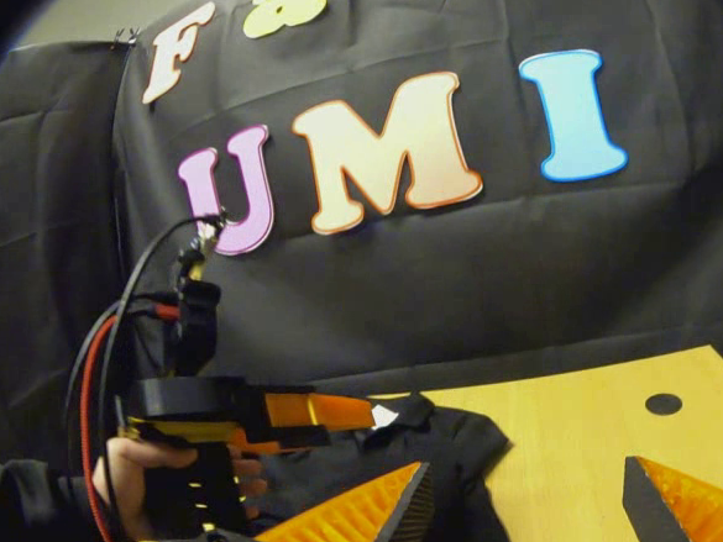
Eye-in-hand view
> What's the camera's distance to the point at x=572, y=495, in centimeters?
30.7 cm
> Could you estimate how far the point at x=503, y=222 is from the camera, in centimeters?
72.6 cm
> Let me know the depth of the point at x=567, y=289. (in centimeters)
71.4 cm
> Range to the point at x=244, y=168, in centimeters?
88.6 cm
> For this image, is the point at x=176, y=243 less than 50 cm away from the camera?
no
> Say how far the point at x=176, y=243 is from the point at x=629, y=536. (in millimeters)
1124 mm
